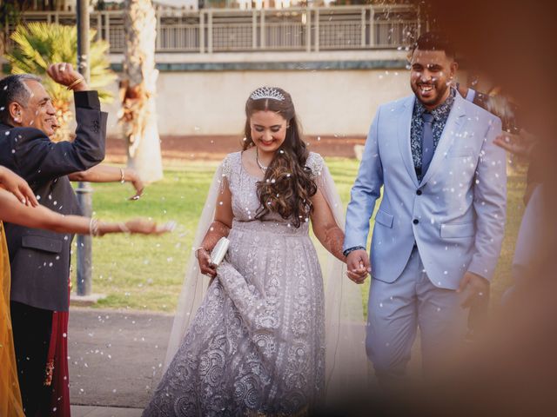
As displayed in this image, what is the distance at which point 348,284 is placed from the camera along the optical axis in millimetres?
4191

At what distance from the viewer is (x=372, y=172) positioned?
3.53 metres

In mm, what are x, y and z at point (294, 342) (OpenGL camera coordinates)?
(72, -602, -3711)

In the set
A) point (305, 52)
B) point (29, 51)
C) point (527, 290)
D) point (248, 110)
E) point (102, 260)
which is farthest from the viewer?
point (305, 52)

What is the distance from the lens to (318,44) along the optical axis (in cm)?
2108

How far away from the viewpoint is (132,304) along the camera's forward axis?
24.4 ft

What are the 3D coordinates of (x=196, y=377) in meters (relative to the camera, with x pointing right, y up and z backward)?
(-0.37, -0.77, -3.76)

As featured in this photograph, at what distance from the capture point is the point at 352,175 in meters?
15.3

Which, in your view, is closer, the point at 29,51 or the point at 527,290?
the point at 527,290

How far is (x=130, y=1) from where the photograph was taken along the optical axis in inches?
619

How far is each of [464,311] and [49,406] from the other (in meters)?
1.79

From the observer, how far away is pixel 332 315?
410 cm

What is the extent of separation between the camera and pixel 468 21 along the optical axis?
0.43 m

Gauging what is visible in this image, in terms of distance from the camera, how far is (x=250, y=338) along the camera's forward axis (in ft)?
12.2

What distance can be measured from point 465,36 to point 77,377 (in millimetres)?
4925

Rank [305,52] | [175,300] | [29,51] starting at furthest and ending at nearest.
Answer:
[305,52] → [29,51] → [175,300]

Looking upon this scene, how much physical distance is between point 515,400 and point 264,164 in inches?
138

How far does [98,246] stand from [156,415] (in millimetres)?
7118

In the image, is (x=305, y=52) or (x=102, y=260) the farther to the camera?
(x=305, y=52)

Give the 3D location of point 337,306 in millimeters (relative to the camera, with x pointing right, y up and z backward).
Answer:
(293, -488, -4129)

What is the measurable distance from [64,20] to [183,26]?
133 inches

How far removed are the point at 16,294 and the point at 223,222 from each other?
112 cm

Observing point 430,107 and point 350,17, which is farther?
point 350,17
